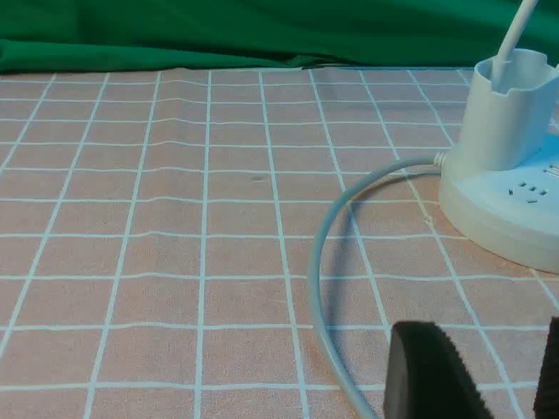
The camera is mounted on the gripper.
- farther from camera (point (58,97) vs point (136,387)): Point (58,97).
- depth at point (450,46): 61.7 centimeters.
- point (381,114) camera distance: 53.5 centimeters.
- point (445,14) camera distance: 59.8 centimeters.
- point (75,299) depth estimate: 33.7 centimeters.
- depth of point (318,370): 30.0 centimeters.
